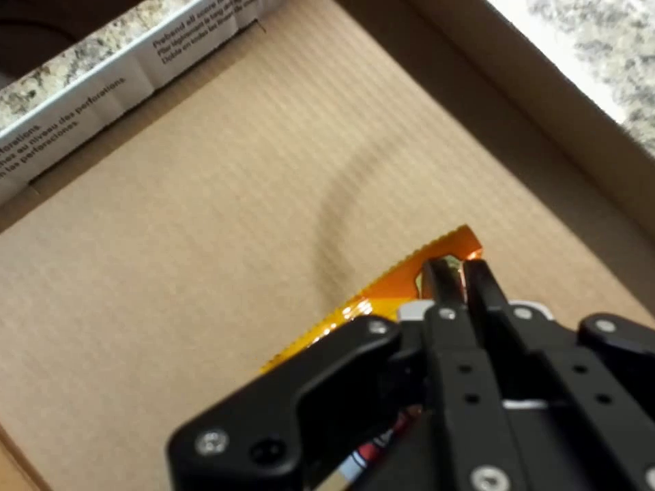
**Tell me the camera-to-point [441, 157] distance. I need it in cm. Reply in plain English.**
Estimated at 28.2 cm.

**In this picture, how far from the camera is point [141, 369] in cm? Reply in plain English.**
Somewhere near 25.3 cm.

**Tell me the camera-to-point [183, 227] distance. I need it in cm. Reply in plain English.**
26.9 cm from the camera.

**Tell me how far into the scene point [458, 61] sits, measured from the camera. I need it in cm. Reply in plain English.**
I'd say 29.6 cm.

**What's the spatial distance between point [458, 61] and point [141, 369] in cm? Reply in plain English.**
Straight line: 24.6 cm.

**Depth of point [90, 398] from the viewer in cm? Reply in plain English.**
Roughly 25.0 cm from the viewpoint.

